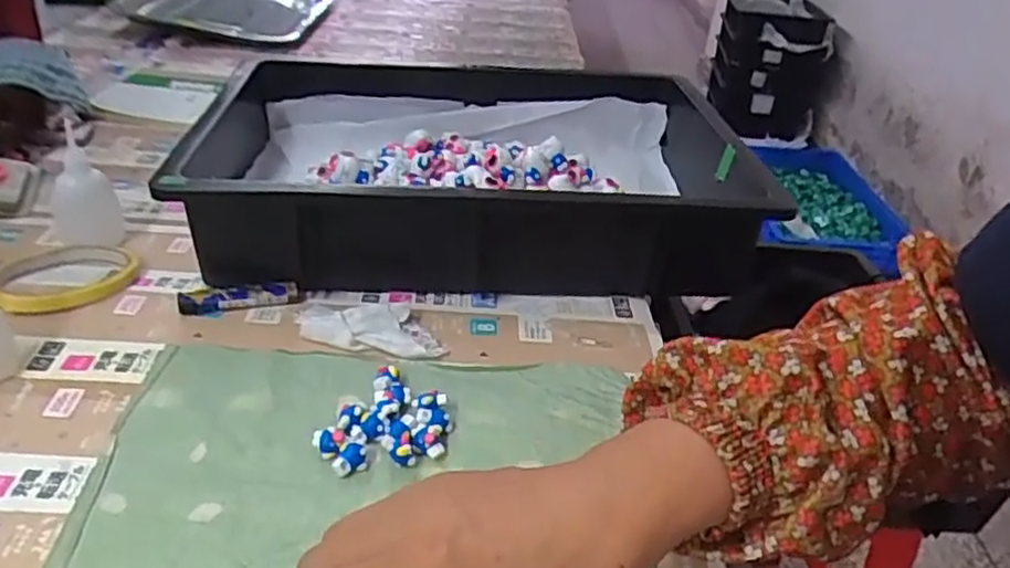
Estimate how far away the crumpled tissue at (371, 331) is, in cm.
50.0
